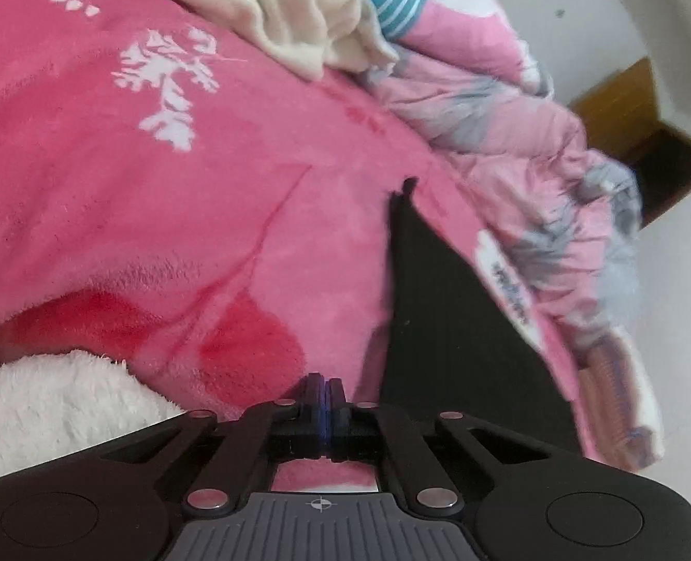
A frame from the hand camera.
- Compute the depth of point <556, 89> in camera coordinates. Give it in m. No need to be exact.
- About 2.17 metres
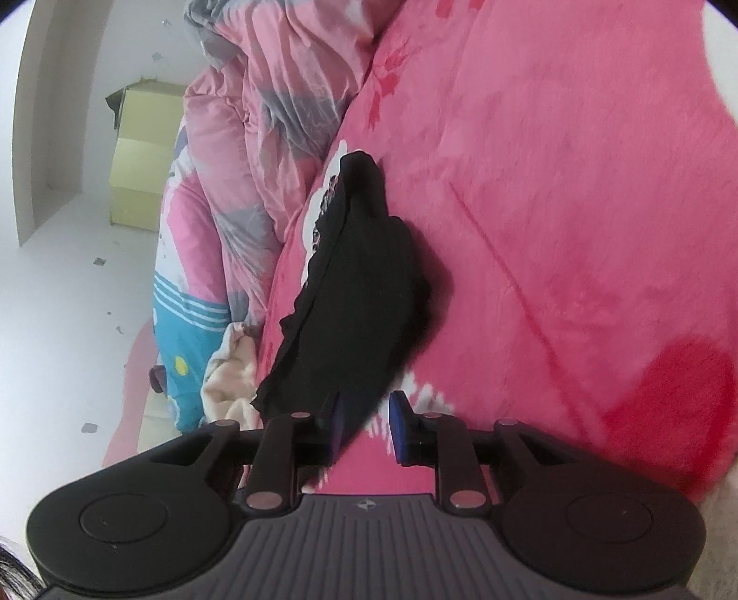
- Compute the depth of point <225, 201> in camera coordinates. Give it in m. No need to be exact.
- About 0.71 metres
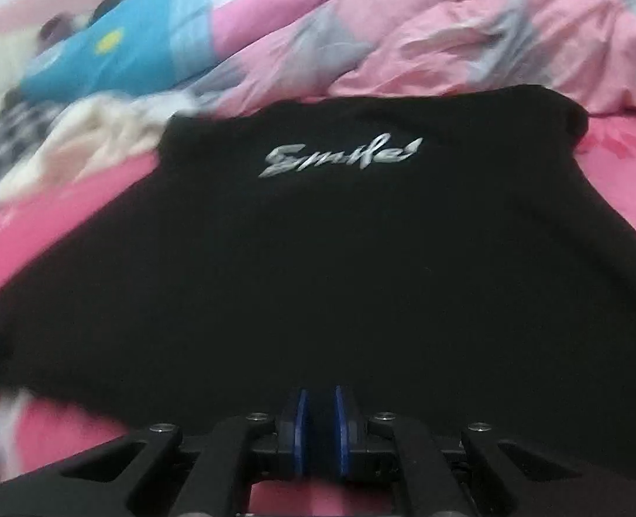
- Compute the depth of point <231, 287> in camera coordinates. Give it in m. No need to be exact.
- About 0.24 metres
